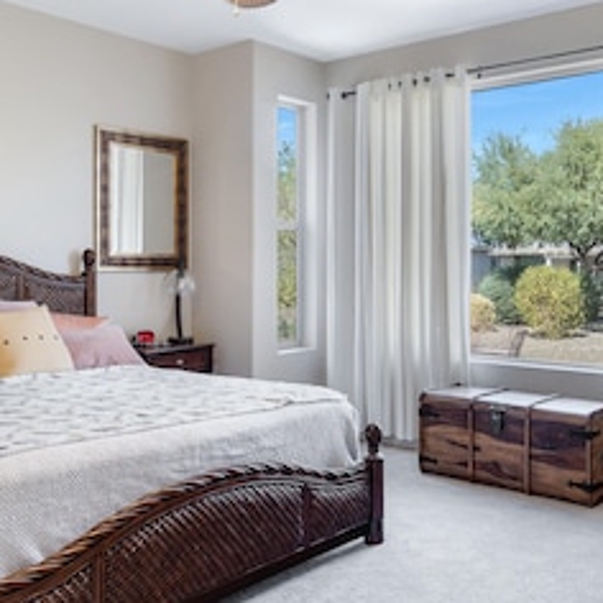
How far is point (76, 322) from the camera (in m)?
4.45
